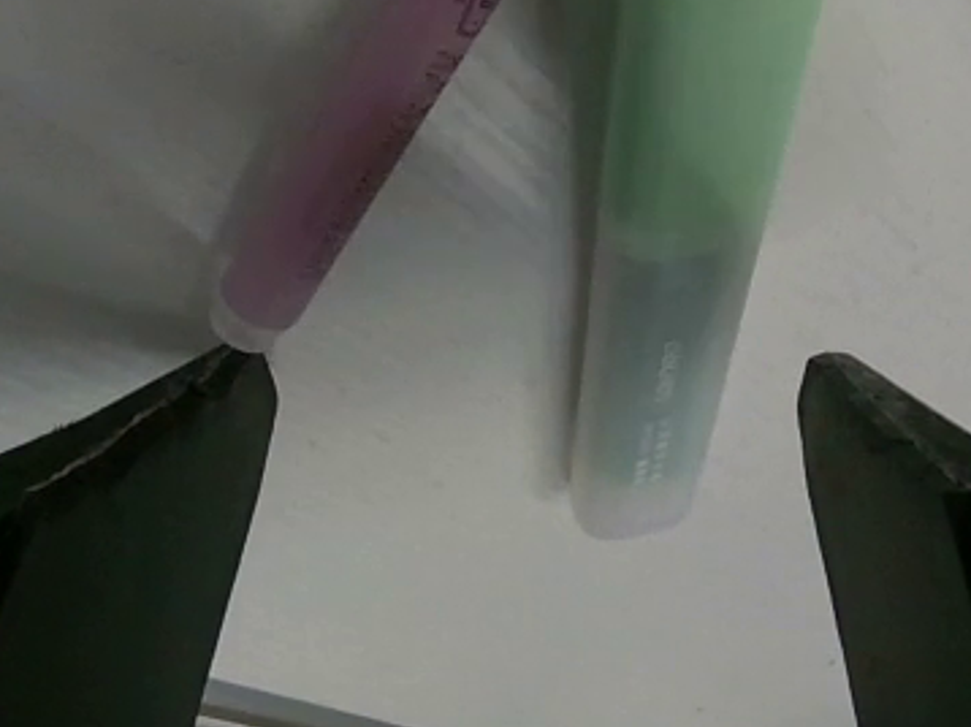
[request] Panning a tight window horizontally from the pink highlighter near (429, 50) toward the green highlighter near (684, 212): is that a pan to the left or right?
[reply] right
[request] Suppose two copies of the green highlighter near (684, 212) slid sideways at the same speed in opposite directions. Which way, right or left, is the one that exits the photo first going?
[reply] right
